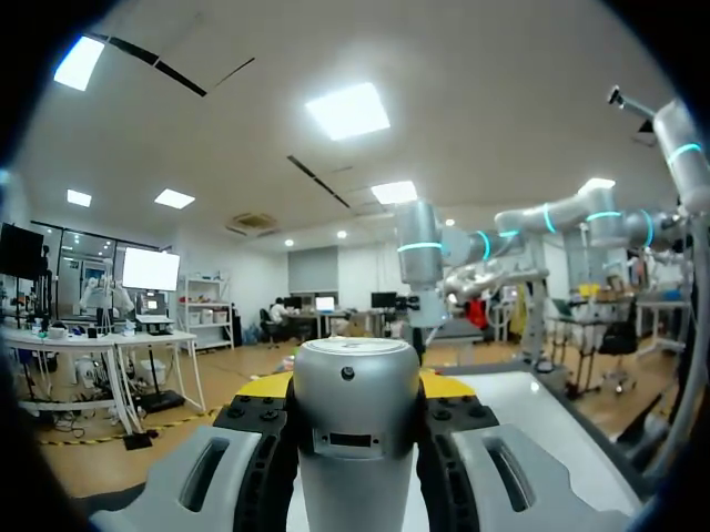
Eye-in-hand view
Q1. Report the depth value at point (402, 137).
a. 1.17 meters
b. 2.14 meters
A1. b

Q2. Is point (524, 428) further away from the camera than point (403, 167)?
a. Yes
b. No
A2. b

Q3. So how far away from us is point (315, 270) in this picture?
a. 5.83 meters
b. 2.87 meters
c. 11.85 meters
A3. a

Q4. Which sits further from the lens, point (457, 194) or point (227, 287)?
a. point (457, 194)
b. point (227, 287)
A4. b

